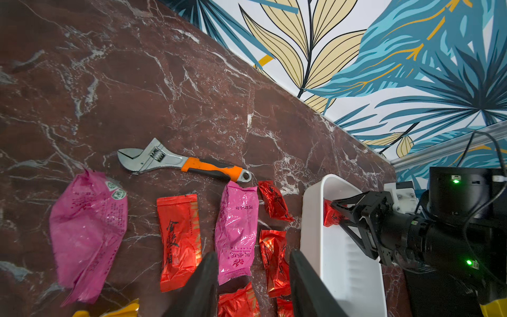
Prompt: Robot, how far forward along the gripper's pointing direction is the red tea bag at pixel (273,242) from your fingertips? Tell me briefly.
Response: About 14.4 centimetres along the axis.

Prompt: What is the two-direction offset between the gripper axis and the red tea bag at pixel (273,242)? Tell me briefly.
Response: Move 3.5 centimetres right and 16.6 centimetres down.

